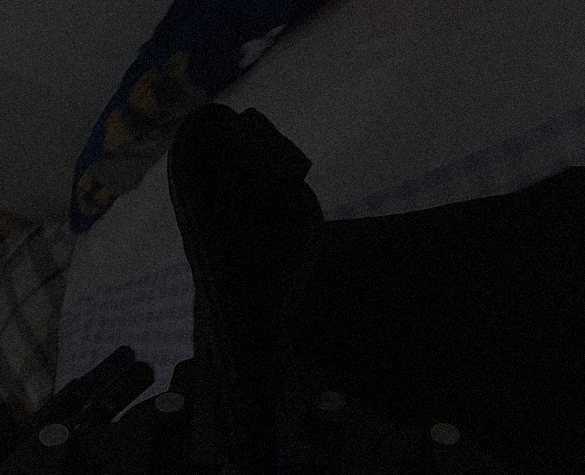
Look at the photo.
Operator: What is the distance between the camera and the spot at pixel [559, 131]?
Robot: 17 cm.
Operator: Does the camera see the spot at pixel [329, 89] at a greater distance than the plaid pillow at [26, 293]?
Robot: No.
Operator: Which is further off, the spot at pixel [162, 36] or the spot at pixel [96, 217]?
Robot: The spot at pixel [96, 217].
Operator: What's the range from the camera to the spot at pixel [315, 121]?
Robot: 33 cm.
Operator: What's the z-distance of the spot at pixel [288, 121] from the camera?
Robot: 36 cm.
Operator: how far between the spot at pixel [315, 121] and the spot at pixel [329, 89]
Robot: 3 cm.
